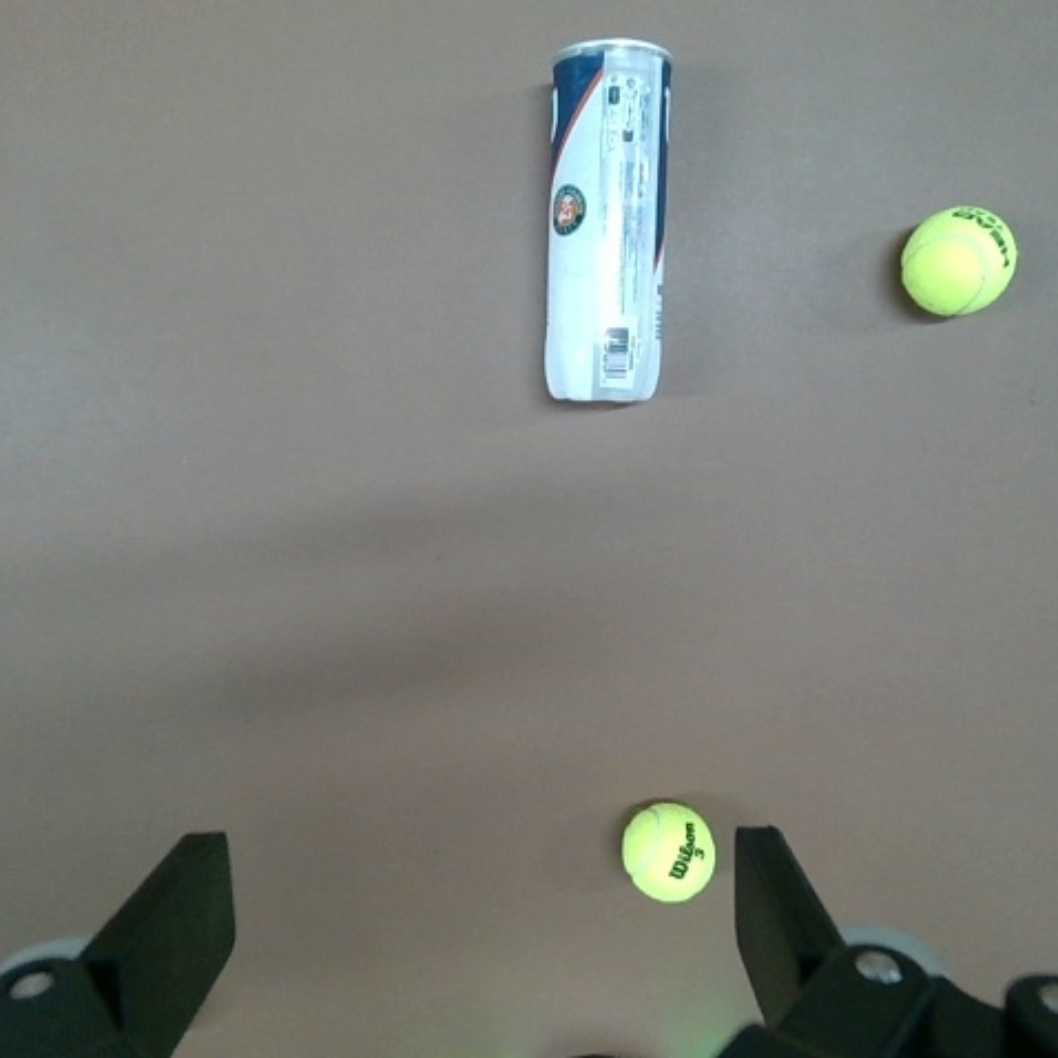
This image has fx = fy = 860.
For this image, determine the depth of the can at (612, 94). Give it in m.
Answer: about 0.506 m
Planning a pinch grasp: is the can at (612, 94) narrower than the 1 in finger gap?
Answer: no
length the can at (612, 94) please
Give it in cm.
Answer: about 21.0 cm
